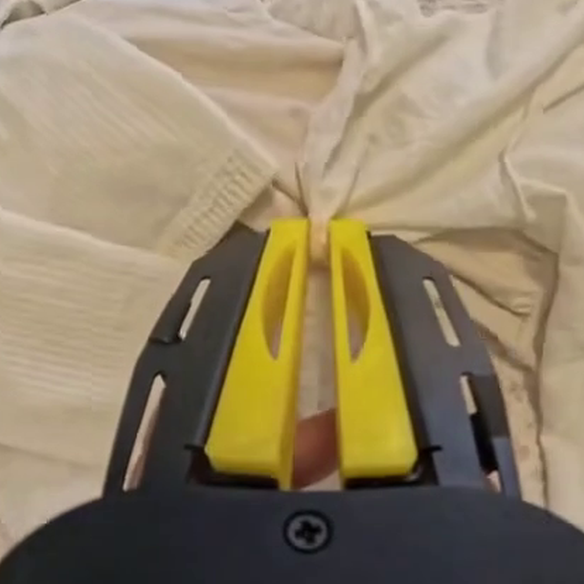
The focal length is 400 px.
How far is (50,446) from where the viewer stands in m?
0.20

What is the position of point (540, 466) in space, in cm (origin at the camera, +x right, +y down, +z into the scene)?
(13.4, 10.3, 18.7)

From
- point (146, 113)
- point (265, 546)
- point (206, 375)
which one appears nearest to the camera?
point (265, 546)

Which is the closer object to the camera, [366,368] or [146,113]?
[366,368]

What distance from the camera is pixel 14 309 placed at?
0.18 m

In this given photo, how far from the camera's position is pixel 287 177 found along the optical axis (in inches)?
7.17

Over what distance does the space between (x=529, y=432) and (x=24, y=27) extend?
388 millimetres

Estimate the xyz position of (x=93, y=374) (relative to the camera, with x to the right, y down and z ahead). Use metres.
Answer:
(-0.101, 0.045, 0.192)

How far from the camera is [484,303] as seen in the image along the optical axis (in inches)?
7.58

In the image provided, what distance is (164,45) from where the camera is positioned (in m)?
0.19

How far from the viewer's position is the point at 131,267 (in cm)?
18.9

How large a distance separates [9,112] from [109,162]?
0.241ft

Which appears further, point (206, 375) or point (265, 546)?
point (206, 375)

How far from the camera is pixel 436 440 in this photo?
67 millimetres

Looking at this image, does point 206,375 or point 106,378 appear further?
point 106,378

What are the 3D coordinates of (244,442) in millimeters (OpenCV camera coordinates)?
(-9, 27, 70)

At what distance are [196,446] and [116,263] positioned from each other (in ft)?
0.47

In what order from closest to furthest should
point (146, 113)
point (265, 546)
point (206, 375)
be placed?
point (265, 546) → point (206, 375) → point (146, 113)

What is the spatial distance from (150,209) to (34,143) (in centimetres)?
7.4

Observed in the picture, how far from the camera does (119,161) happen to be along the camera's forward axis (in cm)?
17.8

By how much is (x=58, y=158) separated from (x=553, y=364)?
0.933ft

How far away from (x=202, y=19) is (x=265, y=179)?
0.395ft

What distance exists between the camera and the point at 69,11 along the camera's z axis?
0.617ft
